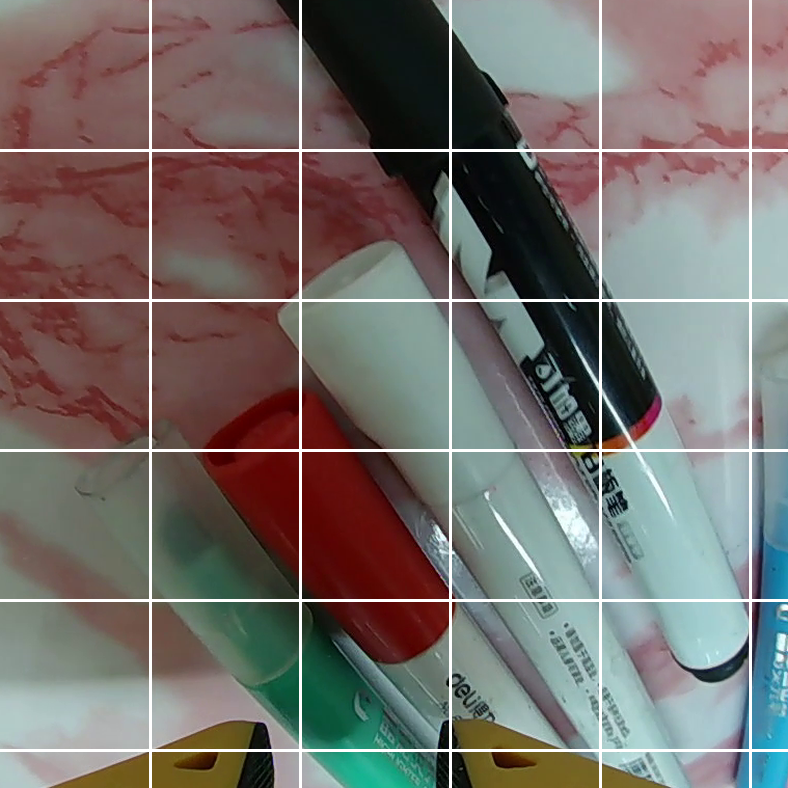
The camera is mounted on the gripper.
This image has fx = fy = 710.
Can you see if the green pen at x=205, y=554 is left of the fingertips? Yes
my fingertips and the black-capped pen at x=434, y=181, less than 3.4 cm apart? No
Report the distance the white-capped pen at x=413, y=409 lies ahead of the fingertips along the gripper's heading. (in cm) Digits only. 1.1
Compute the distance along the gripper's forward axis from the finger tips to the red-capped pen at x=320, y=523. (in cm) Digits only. 0.7
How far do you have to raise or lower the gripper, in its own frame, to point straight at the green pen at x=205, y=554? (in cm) 2.8 up
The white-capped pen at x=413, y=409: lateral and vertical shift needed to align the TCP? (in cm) 1.3 to the right, 4.4 up
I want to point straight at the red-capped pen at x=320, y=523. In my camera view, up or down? up
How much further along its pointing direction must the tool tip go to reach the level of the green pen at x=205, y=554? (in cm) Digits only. 0.6
